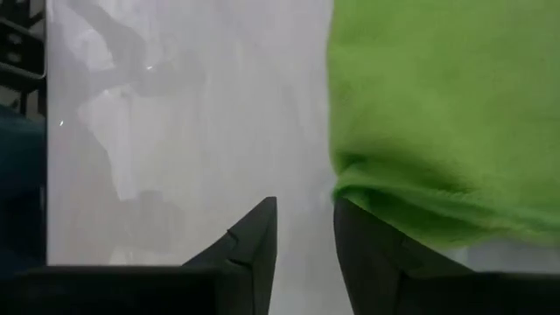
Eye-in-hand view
(1) If the end effector should aim straight at the cloth at (x=407, y=157), what in-plane move is needed, in inches?
Solution: 1.5 right, 0.7 up
